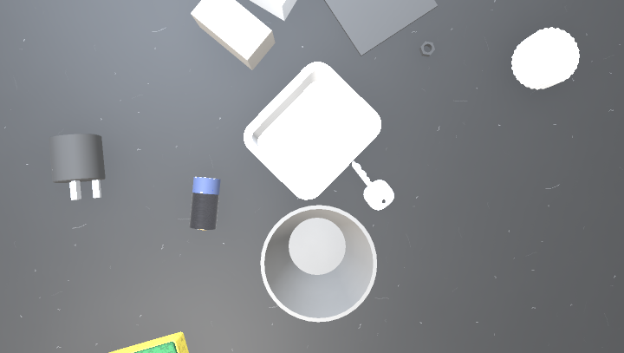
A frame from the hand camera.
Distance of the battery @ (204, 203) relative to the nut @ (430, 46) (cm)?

That's roughly 27.3 centimetres.

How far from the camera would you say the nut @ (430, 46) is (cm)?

The depth is 44.9 centimetres.

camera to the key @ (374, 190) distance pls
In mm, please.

Looks like 445 millimetres.

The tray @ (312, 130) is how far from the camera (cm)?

44.7 centimetres, roughly.

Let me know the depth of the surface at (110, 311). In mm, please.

The surface at (110, 311) sits about 445 millimetres away.

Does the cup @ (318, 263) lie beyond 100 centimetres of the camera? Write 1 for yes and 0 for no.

0

